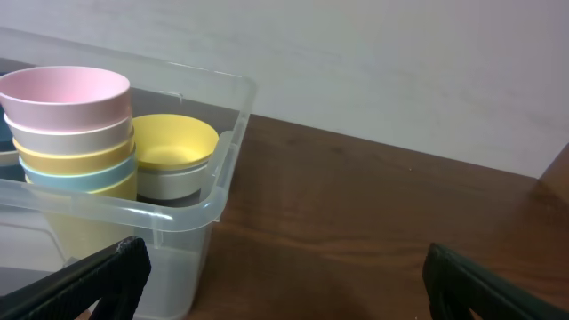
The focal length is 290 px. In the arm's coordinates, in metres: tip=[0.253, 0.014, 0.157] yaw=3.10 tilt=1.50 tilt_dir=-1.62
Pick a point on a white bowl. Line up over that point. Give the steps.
White bowl: at (163, 185)
Where the gripper would land: below the picture
Gap right in the picture: about -0.113 m
Gap up in the picture: about 0.187 m
Picture right, in the arm's axes = (cos(yaw), sin(yaw)) = (cos(3.10), sin(3.10)) = (-0.999, 0.042)
Picture up, in the arm's axes = (-sin(yaw), cos(yaw)) = (-0.042, -0.999)
Move = gap right * picture right + gap up * picture up = -0.113 * (-0.999, 0.042) + 0.187 * (-0.042, -0.999) = (0.105, -0.192) m
Target = tip + move = (0.253, 0.014) + (0.105, -0.192) = (0.358, -0.178) m
Distance to move = sqrt(0.105^2 + (-0.192)^2) = 0.219 m
Already lined up (within 0.02 m)? 0.219 >= 0.02, so no
